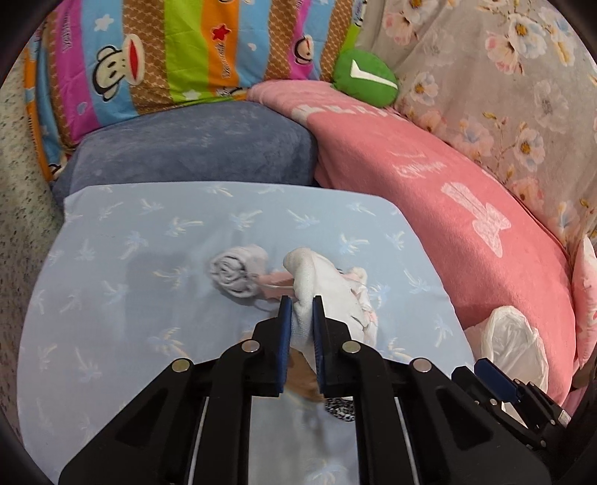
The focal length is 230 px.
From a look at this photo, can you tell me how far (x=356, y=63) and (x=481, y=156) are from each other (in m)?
0.737

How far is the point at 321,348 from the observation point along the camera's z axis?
0.079m

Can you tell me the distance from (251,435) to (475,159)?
1.185 meters

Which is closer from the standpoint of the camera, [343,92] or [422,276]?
[422,276]

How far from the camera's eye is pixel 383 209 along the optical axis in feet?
1.407

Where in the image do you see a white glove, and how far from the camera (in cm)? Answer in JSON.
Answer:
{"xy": [328, 284], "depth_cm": 14.8}

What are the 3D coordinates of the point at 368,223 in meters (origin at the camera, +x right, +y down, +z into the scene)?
(0.112, -0.035, 0.386)

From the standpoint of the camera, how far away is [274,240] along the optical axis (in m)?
0.313

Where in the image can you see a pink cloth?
(276, 285)

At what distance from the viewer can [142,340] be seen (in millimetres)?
184

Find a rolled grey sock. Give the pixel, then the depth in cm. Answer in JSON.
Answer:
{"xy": [235, 272], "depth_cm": 22.2}

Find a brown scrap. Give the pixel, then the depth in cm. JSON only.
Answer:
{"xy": [299, 381], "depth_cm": 18.9}

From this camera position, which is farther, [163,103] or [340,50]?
[340,50]

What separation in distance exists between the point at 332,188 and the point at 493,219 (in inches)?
19.07

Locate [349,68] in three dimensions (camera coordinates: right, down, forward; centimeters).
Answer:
(22.5, -86.0, 86.9)

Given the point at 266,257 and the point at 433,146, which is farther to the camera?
the point at 433,146

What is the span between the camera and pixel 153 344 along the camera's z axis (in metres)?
0.185

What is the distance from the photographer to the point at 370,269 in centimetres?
31.8

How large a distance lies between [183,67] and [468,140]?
3.870 ft

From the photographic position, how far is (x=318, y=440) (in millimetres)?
159

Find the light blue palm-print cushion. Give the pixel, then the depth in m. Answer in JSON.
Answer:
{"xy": [123, 284], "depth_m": 0.217}

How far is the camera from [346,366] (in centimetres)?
7.1
